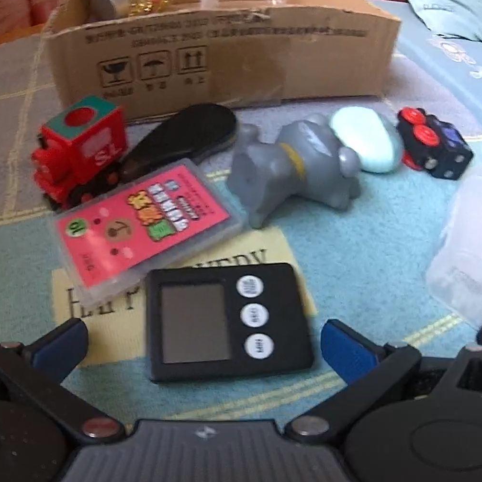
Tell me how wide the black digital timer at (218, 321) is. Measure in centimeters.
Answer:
about 6.8 centimeters
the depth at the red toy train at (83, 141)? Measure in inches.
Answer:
about 6.3 inches
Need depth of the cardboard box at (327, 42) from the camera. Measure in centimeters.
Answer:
about 21.2 centimeters
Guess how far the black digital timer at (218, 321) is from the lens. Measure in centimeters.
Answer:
about 14.8 centimeters
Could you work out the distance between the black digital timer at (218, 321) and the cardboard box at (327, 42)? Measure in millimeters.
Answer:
about 200 millimeters
